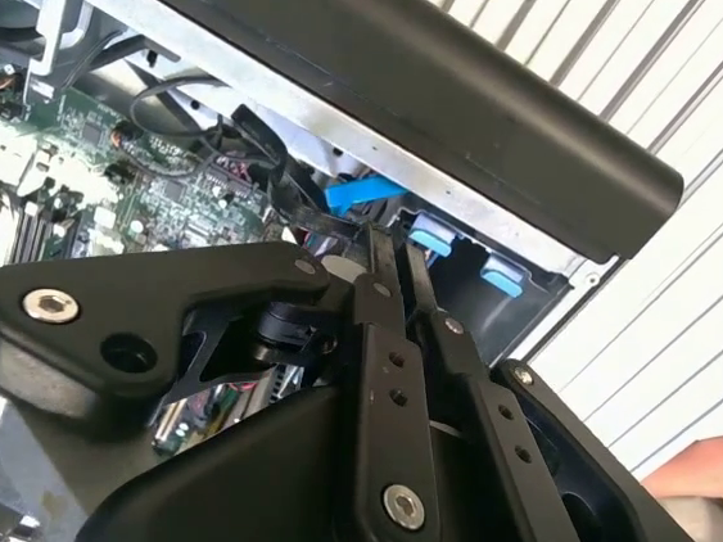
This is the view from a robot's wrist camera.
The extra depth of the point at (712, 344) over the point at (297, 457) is 30 centimetres.
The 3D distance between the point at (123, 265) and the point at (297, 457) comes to 4 centimetres.
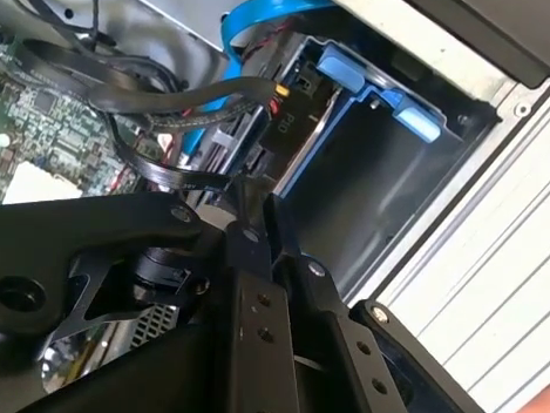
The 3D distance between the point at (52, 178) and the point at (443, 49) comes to 26 centimetres.
